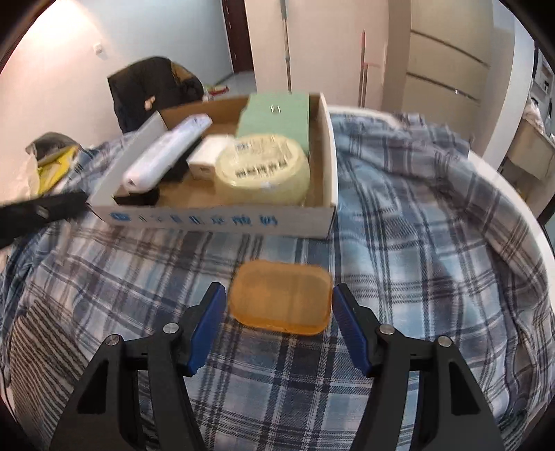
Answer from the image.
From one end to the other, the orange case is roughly 5.7cm.
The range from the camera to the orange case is 11.1cm.
